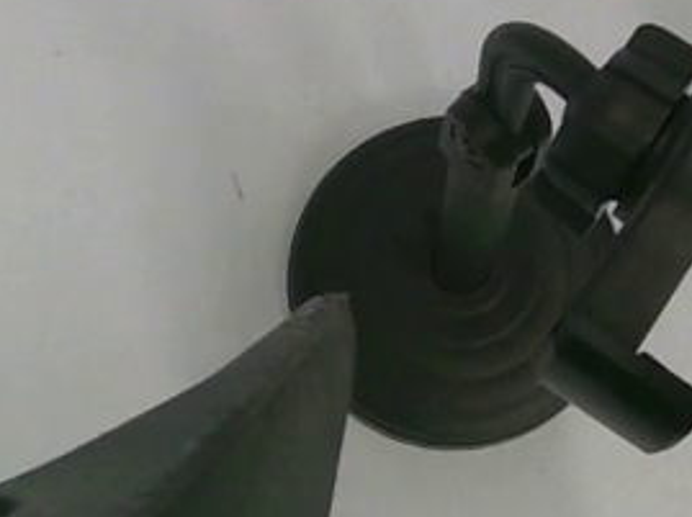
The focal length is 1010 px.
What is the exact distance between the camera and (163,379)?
34.5 cm

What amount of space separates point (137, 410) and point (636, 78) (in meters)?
0.234

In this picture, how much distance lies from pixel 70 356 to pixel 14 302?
26mm

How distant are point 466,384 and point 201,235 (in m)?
0.104

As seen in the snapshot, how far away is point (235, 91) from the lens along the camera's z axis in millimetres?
368

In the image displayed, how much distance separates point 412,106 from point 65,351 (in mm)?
141

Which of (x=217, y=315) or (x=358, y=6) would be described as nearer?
(x=217, y=315)

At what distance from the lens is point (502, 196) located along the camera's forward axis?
23.9cm

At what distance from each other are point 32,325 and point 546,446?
0.564ft

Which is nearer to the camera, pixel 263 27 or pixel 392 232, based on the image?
pixel 392 232

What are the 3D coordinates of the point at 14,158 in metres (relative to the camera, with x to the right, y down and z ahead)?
(-0.110, -0.035, 0.365)

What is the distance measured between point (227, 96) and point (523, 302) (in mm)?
129

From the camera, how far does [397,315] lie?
0.331m

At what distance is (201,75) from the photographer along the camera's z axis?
0.370m

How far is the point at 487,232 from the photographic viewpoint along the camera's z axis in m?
0.271

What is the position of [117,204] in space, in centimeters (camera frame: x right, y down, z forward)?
(-7.6, -1.9, 36.0)

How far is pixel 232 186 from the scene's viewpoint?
14.17 inches

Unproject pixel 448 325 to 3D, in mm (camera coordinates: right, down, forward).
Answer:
(34, 22, 329)

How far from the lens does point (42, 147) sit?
0.366 metres

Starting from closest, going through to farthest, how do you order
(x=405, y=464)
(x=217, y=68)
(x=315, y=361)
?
(x=315, y=361), (x=405, y=464), (x=217, y=68)

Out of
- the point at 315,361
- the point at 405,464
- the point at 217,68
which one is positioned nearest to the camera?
the point at 315,361

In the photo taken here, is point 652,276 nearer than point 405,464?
Yes

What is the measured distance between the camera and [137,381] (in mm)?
345
